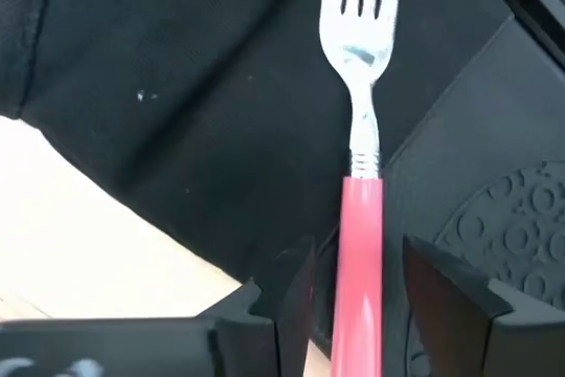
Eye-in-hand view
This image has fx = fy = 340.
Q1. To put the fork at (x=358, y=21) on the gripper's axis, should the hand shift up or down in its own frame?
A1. Move up.

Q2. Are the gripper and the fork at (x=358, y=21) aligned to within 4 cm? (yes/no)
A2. No

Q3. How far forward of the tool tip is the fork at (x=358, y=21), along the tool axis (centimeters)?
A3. Roughly 3.3 cm ahead of the tips.

